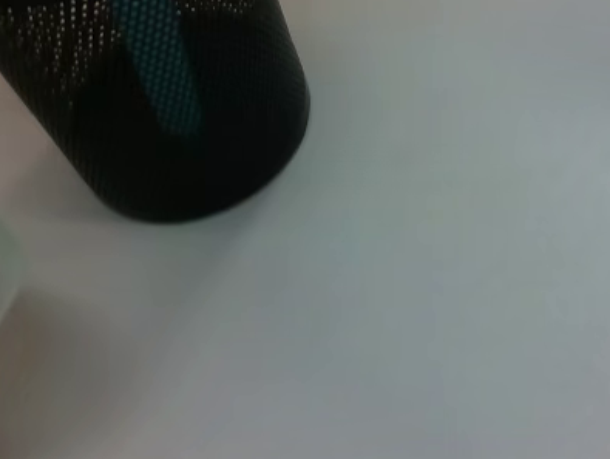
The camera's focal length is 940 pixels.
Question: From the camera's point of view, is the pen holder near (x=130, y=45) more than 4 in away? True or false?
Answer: True

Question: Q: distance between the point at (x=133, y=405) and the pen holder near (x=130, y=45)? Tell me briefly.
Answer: Roughly 3.9 in in a straight line.

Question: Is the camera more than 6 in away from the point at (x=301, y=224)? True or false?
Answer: True

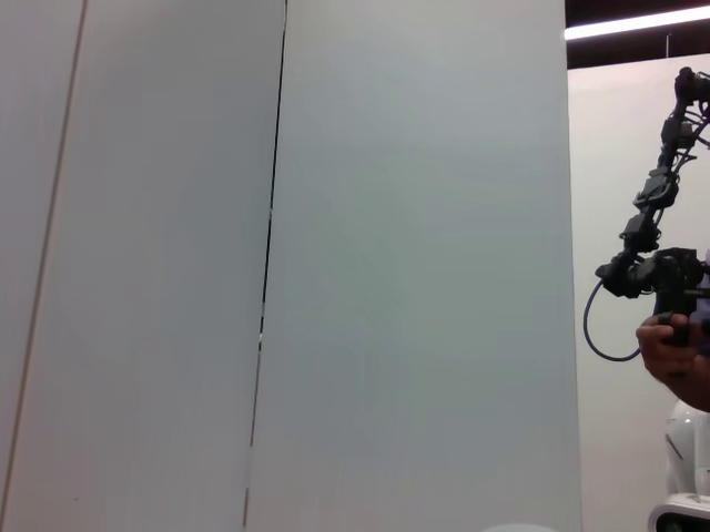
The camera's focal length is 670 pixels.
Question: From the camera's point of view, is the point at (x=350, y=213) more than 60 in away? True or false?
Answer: False

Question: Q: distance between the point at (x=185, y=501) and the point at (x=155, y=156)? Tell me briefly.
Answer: Roughly 14.0 in in a straight line.

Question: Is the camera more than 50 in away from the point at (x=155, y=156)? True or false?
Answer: False

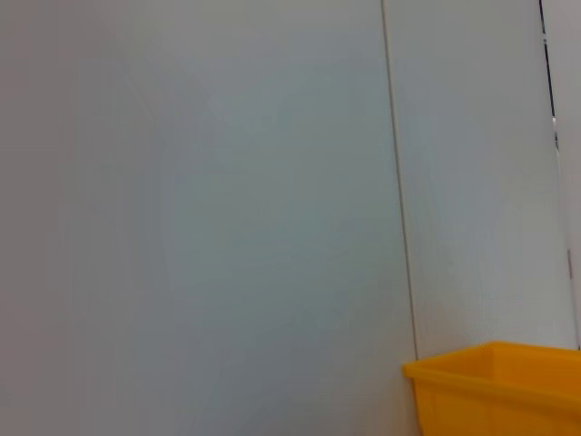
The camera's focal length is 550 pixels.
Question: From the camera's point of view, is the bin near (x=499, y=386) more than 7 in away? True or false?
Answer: True

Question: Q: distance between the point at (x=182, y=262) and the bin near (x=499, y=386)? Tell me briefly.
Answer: Roughly 10.9 in in a straight line.

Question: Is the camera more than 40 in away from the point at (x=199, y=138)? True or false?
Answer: False

